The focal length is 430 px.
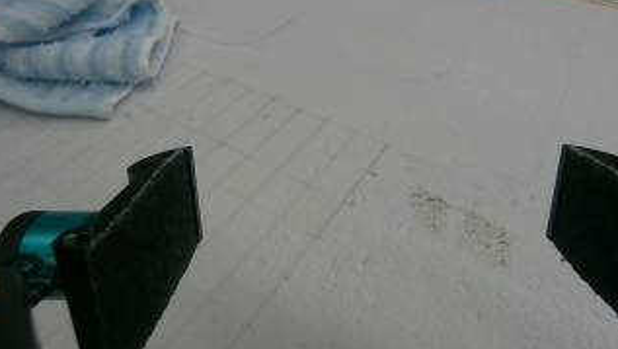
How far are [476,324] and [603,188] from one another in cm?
9.7

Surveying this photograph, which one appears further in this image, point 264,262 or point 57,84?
point 57,84

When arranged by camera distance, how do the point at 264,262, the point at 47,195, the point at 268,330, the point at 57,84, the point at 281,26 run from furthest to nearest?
the point at 281,26
the point at 57,84
the point at 47,195
the point at 264,262
the point at 268,330

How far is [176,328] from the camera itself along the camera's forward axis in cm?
16.4

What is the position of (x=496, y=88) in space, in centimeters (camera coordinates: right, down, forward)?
(12.1, -5.5, 26.4)

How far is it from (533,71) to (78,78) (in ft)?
0.975

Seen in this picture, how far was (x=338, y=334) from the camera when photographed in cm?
16.0

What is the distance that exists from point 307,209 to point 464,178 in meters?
0.082

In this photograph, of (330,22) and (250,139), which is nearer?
(250,139)

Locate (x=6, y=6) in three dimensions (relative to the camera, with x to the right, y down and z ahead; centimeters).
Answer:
(-18.0, -10.1, 25.6)

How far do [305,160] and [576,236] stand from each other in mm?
149

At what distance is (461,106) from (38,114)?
0.255 meters

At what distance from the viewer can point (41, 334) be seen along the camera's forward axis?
16.5cm

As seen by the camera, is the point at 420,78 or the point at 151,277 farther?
the point at 420,78

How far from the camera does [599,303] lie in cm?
16.3

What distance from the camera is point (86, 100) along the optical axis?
25.7cm

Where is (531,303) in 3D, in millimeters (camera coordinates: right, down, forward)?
(87, 50, 165)

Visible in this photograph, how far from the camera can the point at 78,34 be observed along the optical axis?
0.279m

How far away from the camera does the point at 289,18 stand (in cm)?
33.9

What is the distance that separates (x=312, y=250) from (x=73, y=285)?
12.8 cm

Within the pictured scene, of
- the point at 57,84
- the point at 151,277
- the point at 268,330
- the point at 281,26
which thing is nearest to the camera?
the point at 151,277

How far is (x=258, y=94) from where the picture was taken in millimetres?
267

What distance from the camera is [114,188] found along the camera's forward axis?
216mm
